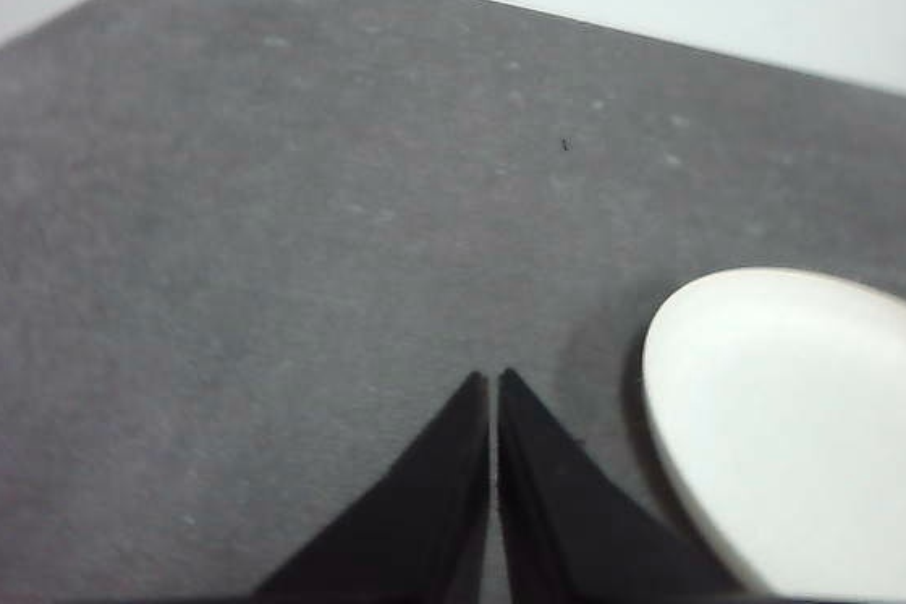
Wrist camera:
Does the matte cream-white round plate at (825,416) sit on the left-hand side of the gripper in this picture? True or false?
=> false
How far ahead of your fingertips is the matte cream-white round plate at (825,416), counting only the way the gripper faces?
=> Still 159 mm.
